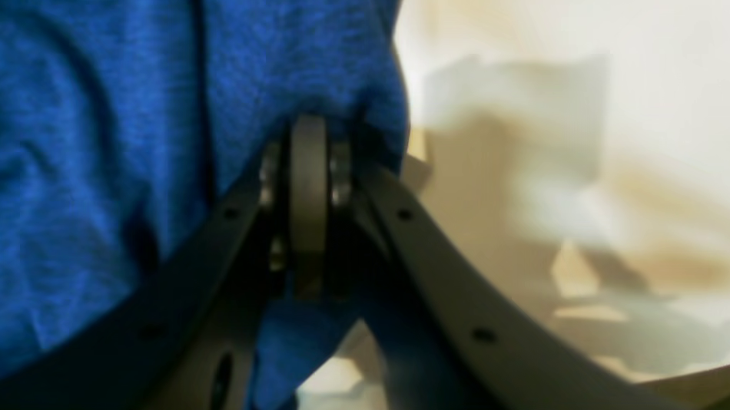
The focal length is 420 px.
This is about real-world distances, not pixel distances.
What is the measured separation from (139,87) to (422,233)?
81 millimetres

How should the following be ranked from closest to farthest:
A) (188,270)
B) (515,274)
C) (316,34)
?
(188,270) → (316,34) → (515,274)

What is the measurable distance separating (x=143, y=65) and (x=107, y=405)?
85 millimetres

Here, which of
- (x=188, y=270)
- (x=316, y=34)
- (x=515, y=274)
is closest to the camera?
(x=188, y=270)

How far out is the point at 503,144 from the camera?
114mm

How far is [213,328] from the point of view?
6.4 cm

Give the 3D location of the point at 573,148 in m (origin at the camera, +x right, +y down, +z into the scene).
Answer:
(0.053, -0.015, 0.114)

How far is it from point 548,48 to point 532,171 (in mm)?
31

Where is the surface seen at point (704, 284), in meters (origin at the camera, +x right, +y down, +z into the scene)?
(0.095, 0.022, 0.131)

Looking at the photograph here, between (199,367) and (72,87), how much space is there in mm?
90

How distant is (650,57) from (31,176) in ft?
0.561

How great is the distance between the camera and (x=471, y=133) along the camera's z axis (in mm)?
113

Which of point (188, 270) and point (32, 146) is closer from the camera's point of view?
point (188, 270)

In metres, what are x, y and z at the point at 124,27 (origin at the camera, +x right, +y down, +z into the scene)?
(-0.061, -0.045, 0.099)

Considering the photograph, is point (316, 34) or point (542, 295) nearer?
point (316, 34)

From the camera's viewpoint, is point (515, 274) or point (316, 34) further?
point (515, 274)

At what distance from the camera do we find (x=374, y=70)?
0.098 m

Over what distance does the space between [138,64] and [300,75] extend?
43mm

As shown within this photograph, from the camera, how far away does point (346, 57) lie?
9.6cm

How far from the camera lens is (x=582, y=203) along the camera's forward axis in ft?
0.397

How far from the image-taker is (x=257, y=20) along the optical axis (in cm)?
9.7

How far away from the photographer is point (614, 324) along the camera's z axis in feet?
0.451

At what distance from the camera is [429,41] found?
102 mm
